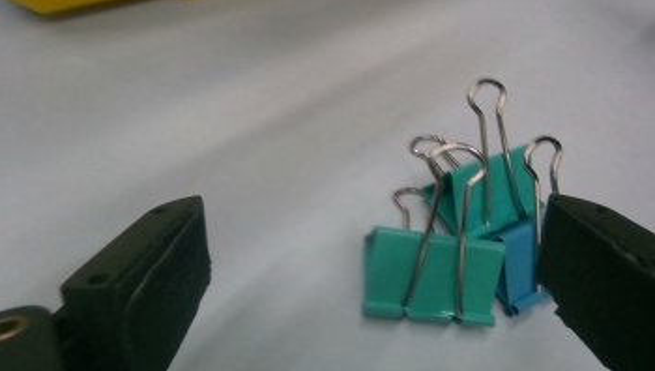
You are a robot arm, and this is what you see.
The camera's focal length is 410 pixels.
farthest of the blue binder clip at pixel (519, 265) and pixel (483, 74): pixel (483, 74)
